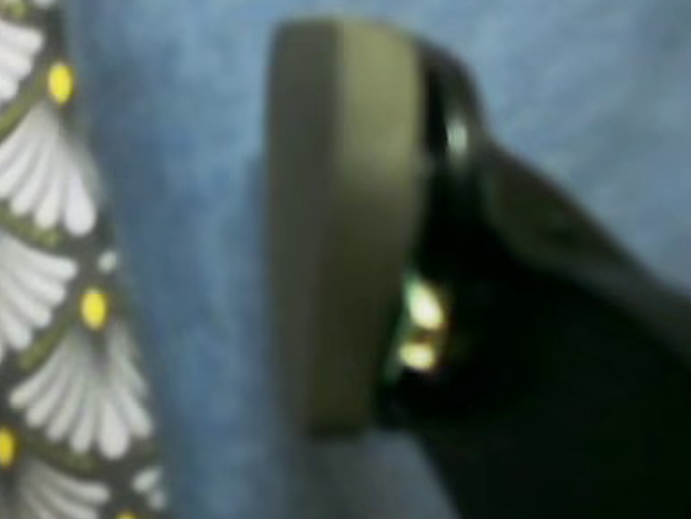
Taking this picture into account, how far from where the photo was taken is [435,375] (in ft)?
0.322

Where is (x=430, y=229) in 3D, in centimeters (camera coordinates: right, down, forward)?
(0.7, -0.3, 9.3)

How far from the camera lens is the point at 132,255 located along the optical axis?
148 millimetres

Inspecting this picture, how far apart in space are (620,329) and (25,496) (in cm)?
11.9

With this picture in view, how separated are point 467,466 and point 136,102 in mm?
70

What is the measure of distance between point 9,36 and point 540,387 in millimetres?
108

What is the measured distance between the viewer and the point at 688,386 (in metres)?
0.073

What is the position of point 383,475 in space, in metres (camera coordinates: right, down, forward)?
(0.005, 0.033, 0.160)

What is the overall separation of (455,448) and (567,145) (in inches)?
2.77

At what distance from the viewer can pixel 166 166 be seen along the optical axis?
13.9 cm

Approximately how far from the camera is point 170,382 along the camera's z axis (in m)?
0.150

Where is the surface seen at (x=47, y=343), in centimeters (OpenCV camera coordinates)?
(-5.1, 1.5, 16.2)

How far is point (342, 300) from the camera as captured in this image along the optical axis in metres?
0.095

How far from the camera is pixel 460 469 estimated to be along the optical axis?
0.327 ft

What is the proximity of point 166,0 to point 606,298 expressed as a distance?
0.257ft

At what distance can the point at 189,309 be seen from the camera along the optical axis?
0.476 feet

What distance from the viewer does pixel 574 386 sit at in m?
0.084
